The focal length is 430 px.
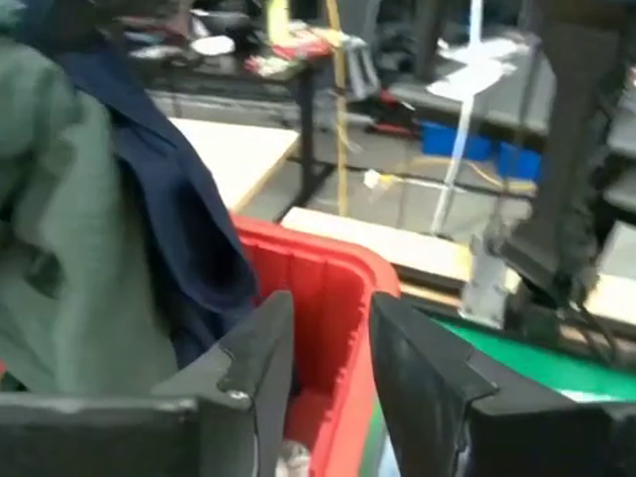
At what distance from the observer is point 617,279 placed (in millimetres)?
625

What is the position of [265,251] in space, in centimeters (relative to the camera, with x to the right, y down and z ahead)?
(-4.7, 1.2, 37.9)

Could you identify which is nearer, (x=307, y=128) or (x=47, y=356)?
(x=47, y=356)

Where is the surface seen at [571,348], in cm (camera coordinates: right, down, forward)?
(29.5, 12.9, 52.4)

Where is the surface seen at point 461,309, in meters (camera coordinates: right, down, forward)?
(0.182, 0.091, 0.566)

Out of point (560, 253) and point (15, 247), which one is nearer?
point (15, 247)

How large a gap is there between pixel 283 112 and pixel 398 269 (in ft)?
8.245

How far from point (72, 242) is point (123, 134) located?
56 mm

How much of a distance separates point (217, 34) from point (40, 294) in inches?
88.00

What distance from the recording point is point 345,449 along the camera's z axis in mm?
228

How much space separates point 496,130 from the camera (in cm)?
80.3

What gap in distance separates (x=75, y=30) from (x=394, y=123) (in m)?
2.865

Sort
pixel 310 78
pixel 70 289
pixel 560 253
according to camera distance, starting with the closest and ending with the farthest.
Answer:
pixel 70 289 → pixel 560 253 → pixel 310 78

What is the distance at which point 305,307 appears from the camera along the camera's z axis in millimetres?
397

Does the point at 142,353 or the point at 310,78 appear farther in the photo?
the point at 310,78

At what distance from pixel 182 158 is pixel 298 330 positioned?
0.235 meters

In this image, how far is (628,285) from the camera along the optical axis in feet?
2.024

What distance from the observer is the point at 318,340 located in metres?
0.079

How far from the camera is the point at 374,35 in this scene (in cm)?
271.3

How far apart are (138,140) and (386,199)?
2145mm

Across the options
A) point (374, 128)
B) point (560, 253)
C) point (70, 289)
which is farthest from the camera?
point (374, 128)

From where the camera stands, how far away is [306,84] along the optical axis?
6.590 feet

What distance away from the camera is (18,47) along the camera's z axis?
0.170 m
